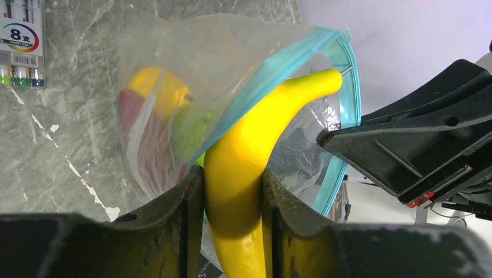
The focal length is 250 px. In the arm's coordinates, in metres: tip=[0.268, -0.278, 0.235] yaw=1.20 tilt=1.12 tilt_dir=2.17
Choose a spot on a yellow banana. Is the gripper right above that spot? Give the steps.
Yellow banana: at (238, 156)
Going straight down, the gripper lands at: (94, 147)
Gap right in the image ≈ -0.020 m, after correcting for the viewing angle (in raw pixels, the point is right of the landing spot)
Gap up in the image ≈ 0.012 m, after correcting for the viewing angle (in raw pixels, the point is below the landing spot)
Image right, in the arm's axes = (cos(yaw), sin(yaw)) = (cos(1.20), sin(1.20)) = (0.362, 0.932)
Image up, in the arm's axes = (-sin(yaw), cos(yaw)) = (-0.932, 0.362)
Move = gap right * image right + gap up * image up = -0.020 * (0.362, 0.932) + 0.012 * (-0.932, 0.362) = (-0.018, -0.014) m
Target = tip + move = (0.268, -0.278) + (-0.018, -0.014) = (0.250, -0.292) m
Distance to move = sqrt((-0.018)^2 + (-0.014)^2) = 0.023 m
Lined up (within 0.02 m)? 0.023 >= 0.02, so no
